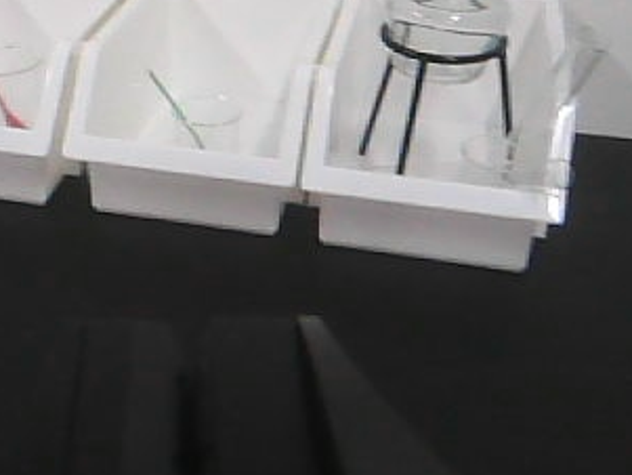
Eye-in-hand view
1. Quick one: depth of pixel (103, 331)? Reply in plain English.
Approximately 4.4 inches.
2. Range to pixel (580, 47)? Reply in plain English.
The depth is 28.8 inches.
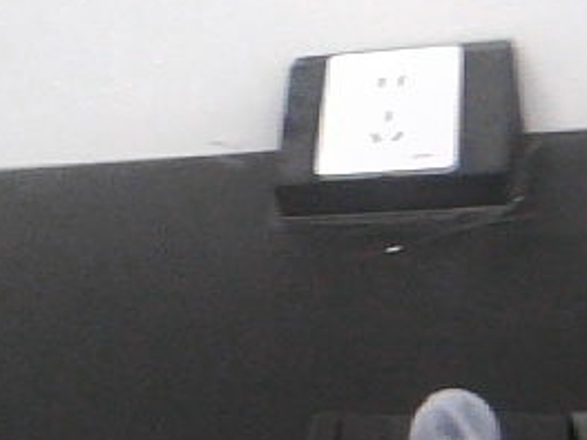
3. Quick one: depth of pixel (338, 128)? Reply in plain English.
Approximately 25.8 inches.
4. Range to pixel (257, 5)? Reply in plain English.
The depth is 27.1 inches.
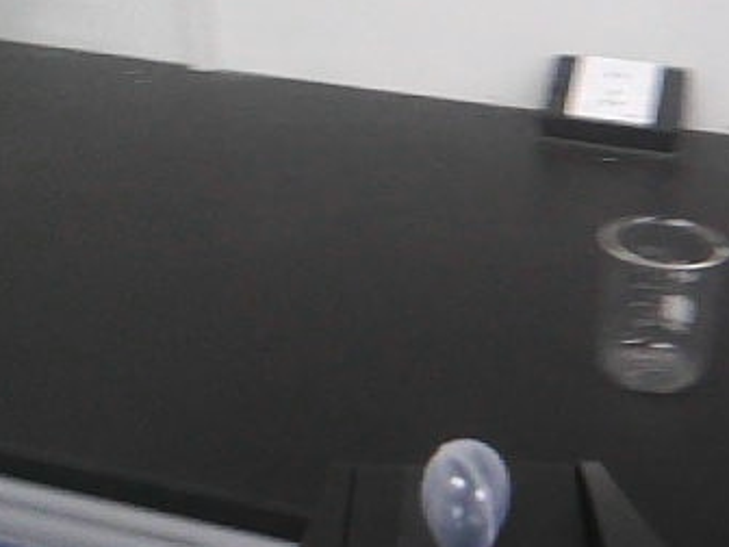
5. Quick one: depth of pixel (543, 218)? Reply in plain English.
Approximately 36.3 inches.
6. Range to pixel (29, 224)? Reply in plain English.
The depth is 35.4 inches.
